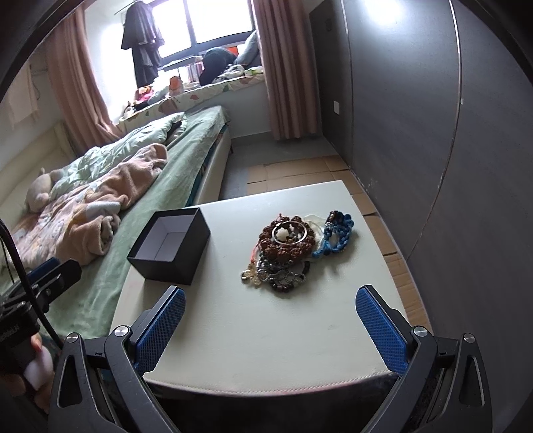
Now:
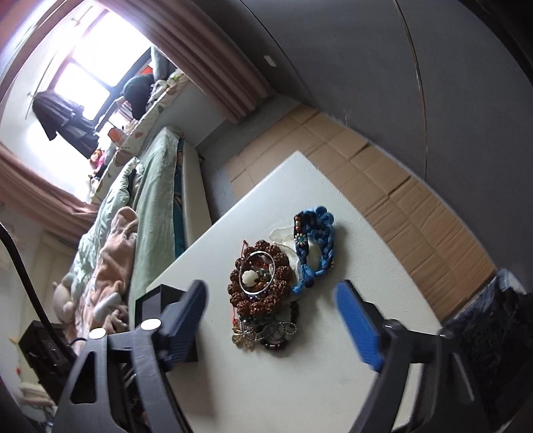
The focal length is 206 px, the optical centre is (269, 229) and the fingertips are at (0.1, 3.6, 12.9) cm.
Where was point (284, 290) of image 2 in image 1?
[308, 250]
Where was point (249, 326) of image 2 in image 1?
[265, 266]
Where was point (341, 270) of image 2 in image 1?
[348, 255]
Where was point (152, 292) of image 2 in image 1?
[180, 212]
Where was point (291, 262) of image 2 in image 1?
[316, 237]
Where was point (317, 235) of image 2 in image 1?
[340, 229]
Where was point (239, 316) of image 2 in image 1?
[261, 257]
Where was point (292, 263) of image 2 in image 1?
[317, 237]
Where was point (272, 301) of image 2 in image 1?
[298, 251]
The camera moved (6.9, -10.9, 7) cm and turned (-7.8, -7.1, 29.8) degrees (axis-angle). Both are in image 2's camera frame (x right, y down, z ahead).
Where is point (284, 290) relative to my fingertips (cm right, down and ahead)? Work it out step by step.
Same point in image 1: (308, 250)
Lens distortion: small
Without the rotation = (308, 250) rotated by (7.8, 7.1, -29.8) degrees = (333, 194)
Shift in y = 194 - 290 = -96 px
Pixels from centre = 194 - 229 = -35 px
Depth = (focal length × move down - pixels from centre × move ahead) / shift = (206 × (-10.9) - (-35) × 7) / (-96) = (-2245.4 - (-245)) / (-96) = -2000.4 / (-96) = 20.8 cm
Right of the camera ≈ 1.6 cm
Down from the camera ≈ 6.4 cm
From the fingertips = (right, down, depth) - fingertips = (1.6, 6.4, 20.8) - (0.1, 3.6, 12.9) = (1.5, 2.8, 7.9) cm
Between the fingers? no
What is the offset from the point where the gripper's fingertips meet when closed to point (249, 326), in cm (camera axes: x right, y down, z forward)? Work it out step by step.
Same point in image 1: (265, 266)
Lens distortion: too large to triangulate
Depth ≈ 21.4 cm
Right of the camera ≈ -2.3 cm
Down from the camera ≈ 11.0 cm
From the fingertips = (right, down, depth) - fingertips = (-2.3, 11.0, 21.4) - (0.1, 3.6, 12.9) = (-2.4, 7.4, 8.5) cm
Between the fingers? no
